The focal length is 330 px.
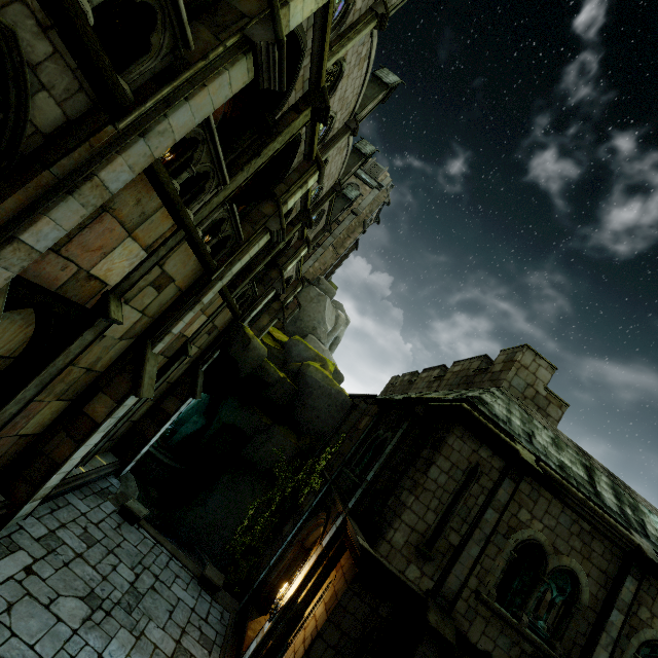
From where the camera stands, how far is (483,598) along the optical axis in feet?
25.1

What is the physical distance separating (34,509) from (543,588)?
21544mm

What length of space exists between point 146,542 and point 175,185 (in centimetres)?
1246

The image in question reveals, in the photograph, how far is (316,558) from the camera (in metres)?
9.43

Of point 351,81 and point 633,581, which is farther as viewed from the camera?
point 351,81

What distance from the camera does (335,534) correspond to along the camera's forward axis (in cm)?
961

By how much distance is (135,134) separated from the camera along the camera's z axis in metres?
4.84

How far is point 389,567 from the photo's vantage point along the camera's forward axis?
25.4ft

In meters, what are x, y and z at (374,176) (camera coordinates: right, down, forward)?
(5.31, -17.72, 38.19)

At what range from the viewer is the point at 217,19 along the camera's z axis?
17.5ft

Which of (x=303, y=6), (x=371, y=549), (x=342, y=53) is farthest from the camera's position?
(x=342, y=53)

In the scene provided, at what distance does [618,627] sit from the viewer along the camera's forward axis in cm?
796

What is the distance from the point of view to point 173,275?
29.9 feet

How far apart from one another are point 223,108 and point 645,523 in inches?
721

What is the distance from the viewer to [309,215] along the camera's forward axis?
14906 millimetres

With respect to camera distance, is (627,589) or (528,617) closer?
(627,589)

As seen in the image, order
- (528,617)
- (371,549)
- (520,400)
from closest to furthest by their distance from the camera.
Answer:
(371,549), (520,400), (528,617)

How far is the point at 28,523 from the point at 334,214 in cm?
2916

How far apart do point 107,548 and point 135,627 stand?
270cm

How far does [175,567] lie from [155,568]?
3.15 ft

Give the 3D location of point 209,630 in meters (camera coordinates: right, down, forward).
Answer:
(-3.83, 9.64, 10.51)

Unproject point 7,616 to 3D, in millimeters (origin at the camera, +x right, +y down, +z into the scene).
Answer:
(-6756, 6042, 6918)

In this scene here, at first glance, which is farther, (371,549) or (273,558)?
(273,558)
